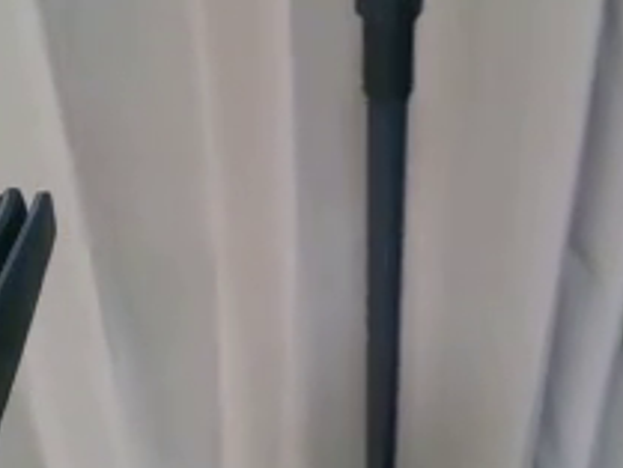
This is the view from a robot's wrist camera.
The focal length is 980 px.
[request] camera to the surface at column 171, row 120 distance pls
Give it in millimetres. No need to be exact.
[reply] 787
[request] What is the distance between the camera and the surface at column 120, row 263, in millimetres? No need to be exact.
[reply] 885
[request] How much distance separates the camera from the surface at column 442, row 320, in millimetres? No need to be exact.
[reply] 922
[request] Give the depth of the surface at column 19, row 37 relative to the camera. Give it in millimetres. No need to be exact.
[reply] 737
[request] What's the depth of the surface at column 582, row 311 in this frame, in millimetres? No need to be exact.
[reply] 884
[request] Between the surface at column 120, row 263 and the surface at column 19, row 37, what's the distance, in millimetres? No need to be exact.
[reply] 234
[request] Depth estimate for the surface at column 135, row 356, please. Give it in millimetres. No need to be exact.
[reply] 963
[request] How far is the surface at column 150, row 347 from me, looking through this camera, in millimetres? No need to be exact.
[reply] 958
